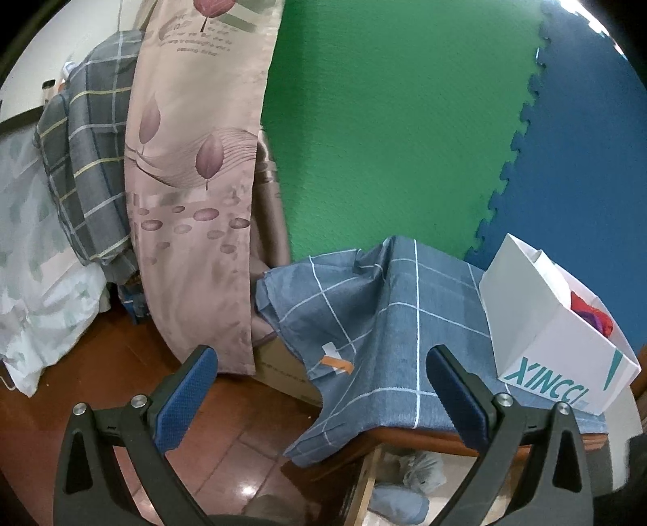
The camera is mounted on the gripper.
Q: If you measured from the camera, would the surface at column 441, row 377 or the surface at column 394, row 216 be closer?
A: the surface at column 441, row 377
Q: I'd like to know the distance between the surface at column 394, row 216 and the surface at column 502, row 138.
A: about 311 millimeters
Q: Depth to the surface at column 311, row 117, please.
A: about 495 millimeters
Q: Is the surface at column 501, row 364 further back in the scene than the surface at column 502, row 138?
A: no
